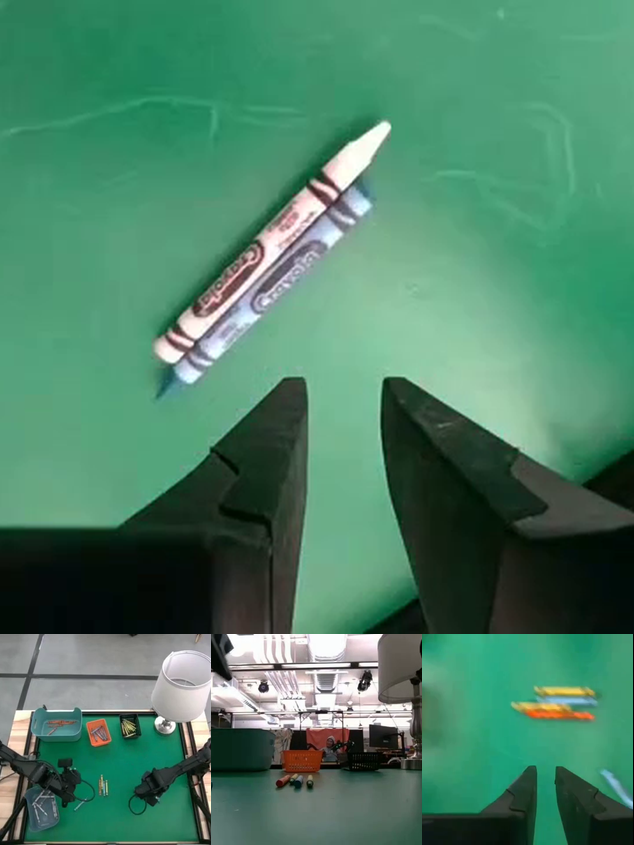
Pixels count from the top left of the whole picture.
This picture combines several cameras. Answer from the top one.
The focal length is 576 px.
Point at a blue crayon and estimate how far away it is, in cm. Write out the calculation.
Location: (286, 277)
Edge pixels: (165, 393), (364, 193)
Apparent size = √((364 − 165)² + (393 − 193)²) = 282 px
Actual size ≈ 8.9 cm
Depth = focal length × actual size / apparent size = 576 × 8.9 / 282 = 18.2 cm
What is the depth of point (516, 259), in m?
0.186
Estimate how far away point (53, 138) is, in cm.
14.2
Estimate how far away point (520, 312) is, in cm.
19.7
